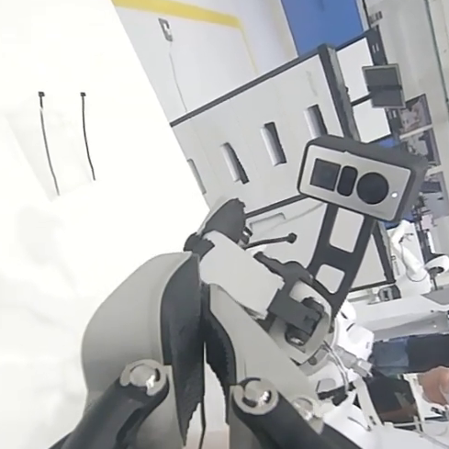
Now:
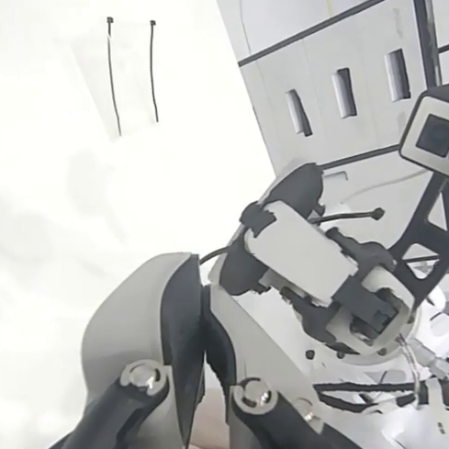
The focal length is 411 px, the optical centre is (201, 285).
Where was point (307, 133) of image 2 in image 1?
[244, 180]
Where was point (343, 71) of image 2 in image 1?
[269, 125]
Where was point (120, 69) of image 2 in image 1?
[56, 133]
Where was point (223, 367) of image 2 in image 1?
on the gripper
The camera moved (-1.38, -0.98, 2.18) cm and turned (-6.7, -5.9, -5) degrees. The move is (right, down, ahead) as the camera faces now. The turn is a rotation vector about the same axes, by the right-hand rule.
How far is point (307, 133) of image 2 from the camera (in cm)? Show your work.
Match in image 1: (244, 180)
Lens distortion: small
Without the rotation = (244, 180) rotated by (6.7, 5.9, 5) degrees = (302, 131)
Shift in x = 302 − 307 = -5 px, too small to triangulate
Depth ≈ 117.1 cm
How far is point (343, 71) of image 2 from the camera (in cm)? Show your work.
Match in image 1: (269, 125)
Lens distortion: small
Without the rotation = (269, 125) rotated by (6.7, 5.9, 5) degrees = (336, 71)
Shift in x = 336 − 343 = -7 px, too small to triangulate
Depth ≈ 105.6 cm
